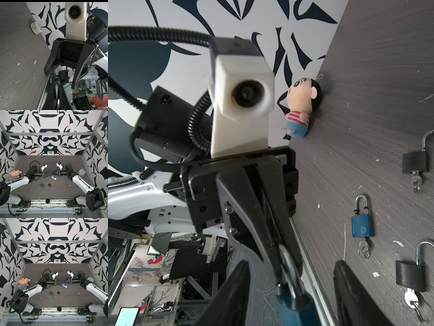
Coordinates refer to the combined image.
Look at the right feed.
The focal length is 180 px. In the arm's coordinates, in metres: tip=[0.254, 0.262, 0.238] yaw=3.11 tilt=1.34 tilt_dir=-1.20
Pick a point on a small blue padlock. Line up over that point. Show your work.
Small blue padlock: pixel (297, 309)
Spot straight below the gripper: (297, 269)
Gap right in the picture ≈ -0.003 m
Gap up in the picture ≈ -0.016 m
Picture right, in the arm's axes = (cos(yaw), sin(yaw)) = (cos(3.11), sin(3.11)) = (-1.000, 0.032)
Picture up, in the arm's axes = (-sin(yaw), cos(yaw)) = (-0.032, -1.000)
Move = gap right × picture right + gap up × picture up = -0.003 × (-1.000, 0.032) + (-0.016) × (-0.032, -1.000) = (0.004, 0.016) m
Goal = tip + move = (0.254, 0.262) + (0.004, 0.016) = (0.258, 0.278) m
Distance to move = √(0.004² + 0.016²) = 0.016 m
Lined up before the move (within 0.02 m)? 0.016 < 0.02, so yes
